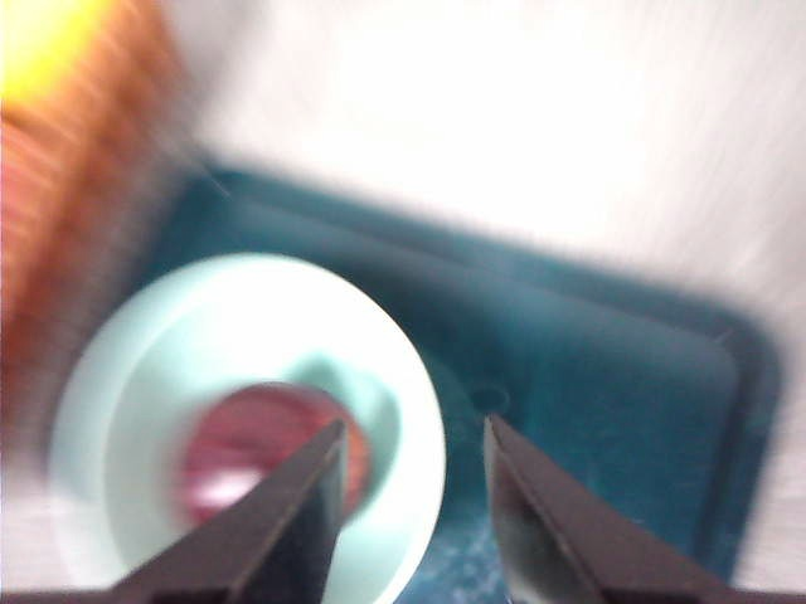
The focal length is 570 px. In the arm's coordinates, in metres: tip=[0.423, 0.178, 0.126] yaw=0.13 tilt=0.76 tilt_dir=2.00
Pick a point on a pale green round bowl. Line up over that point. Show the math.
Pale green round bowl: pixel (165, 379)
Spot straight below the gripper: (479, 464)
Error right in the picture ≈ -0.109 m
Error up in the picture ≈ 0.028 m
Picture right, in the arm's axes = (cos(yaw), sin(yaw)) = (cos(0.13), sin(0.13)) = (0.992, 0.130)
Picture up, in the arm's axes = (-sin(yaw), cos(yaw)) = (-0.130, 0.992)
Move = error right · picture right + error up · picture up = -0.109 · (0.992, 0.130) + 0.028 · (-0.130, 0.992) = (-0.112, 0.014) m
Target = tip + move = (0.423, 0.178) + (-0.112, 0.014) = (0.311, 0.192) m
Length of the move = √((-0.112)² + 0.014²) = 0.113 m
Already lined up (within 0.02 m)? 0.113 ≥ 0.02, so no
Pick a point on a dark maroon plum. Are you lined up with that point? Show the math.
Dark maroon plum: pixel (244, 453)
Spot straight below the gripper: (479, 464)
Error right in the picture ≈ -0.075 m
Error up in the picture ≈ 0.002 m
Picture right, in the arm's axes = (cos(yaw), sin(yaw)) = (cos(0.13), sin(0.13)) = (0.992, 0.130)
Picture up, in the arm's axes = (-sin(yaw), cos(yaw)) = (-0.130, 0.992)
Move = error right · picture right + error up · picture up = -0.075 · (0.992, 0.130) + 0.002 · (-0.130, 0.992) = (-0.075, -0.008) m
Target = tip + move = (0.423, 0.178) + (-0.075, -0.008) = (0.348, 0.170) m
Length of the move = √((-0.075)² + (-0.008)²) = 0.075 m
Lined up (within 0.02 m)? 0.075 ≥ 0.02, so no
